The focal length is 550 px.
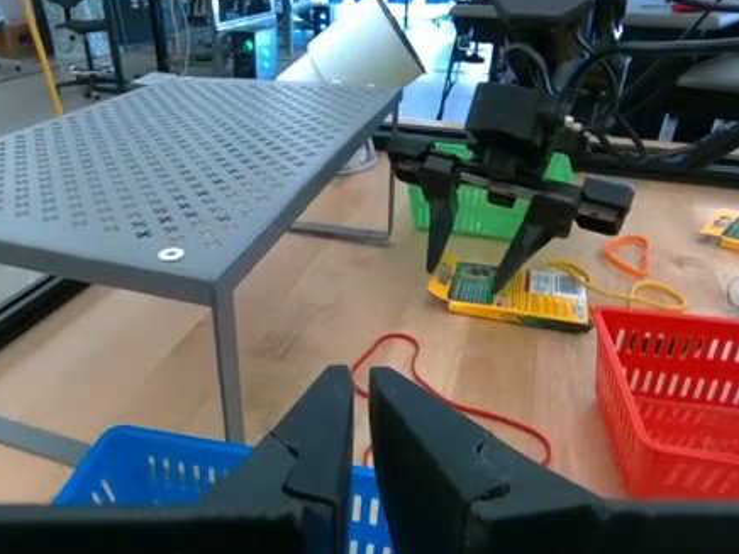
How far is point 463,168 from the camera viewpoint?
0.433 meters

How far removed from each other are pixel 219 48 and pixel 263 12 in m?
0.607

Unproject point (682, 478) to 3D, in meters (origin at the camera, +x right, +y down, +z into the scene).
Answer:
(0.132, 0.086, 0.245)

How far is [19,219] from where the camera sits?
0.223 meters

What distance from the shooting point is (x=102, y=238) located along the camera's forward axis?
0.697 feet

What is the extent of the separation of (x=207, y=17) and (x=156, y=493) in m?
4.850

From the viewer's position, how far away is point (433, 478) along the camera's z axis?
0.070 m

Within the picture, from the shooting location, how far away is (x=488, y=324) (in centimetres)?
41.3

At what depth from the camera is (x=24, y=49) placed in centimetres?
448.2

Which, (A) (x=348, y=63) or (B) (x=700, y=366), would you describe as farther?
(A) (x=348, y=63)

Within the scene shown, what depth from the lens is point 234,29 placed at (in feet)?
14.389

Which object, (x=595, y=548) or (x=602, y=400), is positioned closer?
(x=595, y=548)

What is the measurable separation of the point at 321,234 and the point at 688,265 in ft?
1.074

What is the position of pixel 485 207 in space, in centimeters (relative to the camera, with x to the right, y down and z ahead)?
(10.5, -6.4, 52.0)

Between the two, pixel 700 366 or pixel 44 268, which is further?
pixel 700 366

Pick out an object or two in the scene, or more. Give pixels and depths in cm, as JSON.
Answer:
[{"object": "blue basket", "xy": [163, 476], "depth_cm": 22.6}]

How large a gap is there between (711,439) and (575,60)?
0.856 ft

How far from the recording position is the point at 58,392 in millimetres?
323
